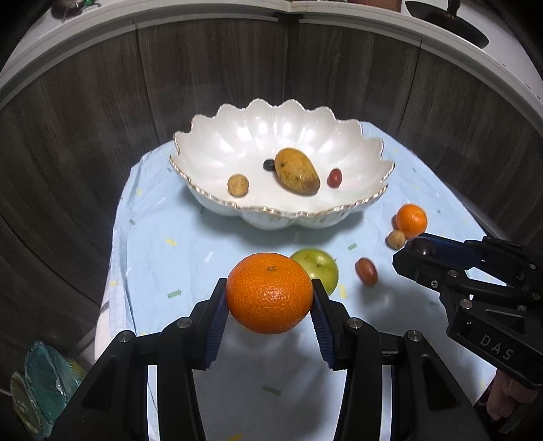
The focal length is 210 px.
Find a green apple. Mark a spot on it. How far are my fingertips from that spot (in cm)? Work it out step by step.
Where the fingertips would meet: pixel (269, 284), depth ≈ 13.1 cm
Green apple: pixel (319, 265), depth ≈ 15.9 cm
Forward = object depth − fingertip depth = 15.9 − 13.1 = 2.8 cm
Right of the fingertips ≈ 3.9 cm
Down from the fingertips ≈ -0.7 cm
Straight-line distance = √(forward² + right² + down²) = √(2.8² + 3.9² + (-0.7)²) = 4.9 cm
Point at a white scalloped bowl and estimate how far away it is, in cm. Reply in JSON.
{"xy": [225, 144], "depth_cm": 30.3}
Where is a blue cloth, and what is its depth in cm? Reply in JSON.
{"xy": [266, 388], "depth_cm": 13.0}
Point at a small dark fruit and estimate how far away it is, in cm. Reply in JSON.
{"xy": [268, 164], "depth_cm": 27.9}
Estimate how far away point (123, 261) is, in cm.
18.7
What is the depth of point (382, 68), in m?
0.336
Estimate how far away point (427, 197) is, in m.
0.277
